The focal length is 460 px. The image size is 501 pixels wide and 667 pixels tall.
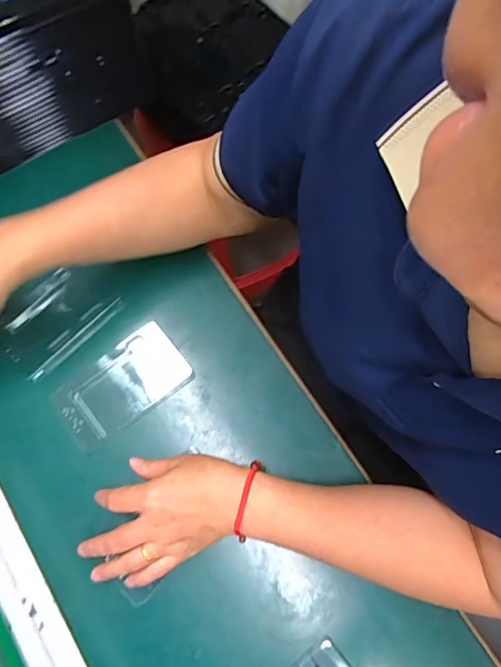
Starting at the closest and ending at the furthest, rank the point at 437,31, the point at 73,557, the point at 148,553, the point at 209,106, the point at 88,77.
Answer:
the point at 437,31
the point at 148,553
the point at 73,557
the point at 88,77
the point at 209,106

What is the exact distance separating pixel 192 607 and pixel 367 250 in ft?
1.128

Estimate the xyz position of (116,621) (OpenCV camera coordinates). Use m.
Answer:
(-0.120, 0.261, 0.401)

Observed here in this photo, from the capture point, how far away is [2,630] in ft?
1.332

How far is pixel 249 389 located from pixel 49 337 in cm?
21.1

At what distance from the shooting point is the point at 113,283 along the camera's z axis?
49.2 cm

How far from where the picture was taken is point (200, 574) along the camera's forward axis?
41.1 centimetres

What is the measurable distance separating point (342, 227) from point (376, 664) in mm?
367

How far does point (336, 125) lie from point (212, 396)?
287mm

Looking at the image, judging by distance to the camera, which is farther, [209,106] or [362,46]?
[209,106]

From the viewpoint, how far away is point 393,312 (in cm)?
28.5

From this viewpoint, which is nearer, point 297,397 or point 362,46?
point 362,46

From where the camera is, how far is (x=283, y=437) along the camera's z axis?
1.463 feet

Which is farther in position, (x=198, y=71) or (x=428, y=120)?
(x=198, y=71)

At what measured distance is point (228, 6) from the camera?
79.0 centimetres

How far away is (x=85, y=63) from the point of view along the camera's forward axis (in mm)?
502

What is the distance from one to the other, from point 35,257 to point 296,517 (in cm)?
30.4

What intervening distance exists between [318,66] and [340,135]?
0.034 meters

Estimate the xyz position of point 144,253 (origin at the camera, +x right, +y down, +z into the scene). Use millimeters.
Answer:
(-101, -75, 455)

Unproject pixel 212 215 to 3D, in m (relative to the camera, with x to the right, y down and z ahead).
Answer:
(-0.035, -0.111, 0.451)

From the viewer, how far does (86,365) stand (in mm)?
469

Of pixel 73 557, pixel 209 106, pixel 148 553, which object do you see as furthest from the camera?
pixel 209 106

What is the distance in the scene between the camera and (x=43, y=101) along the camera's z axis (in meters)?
0.515
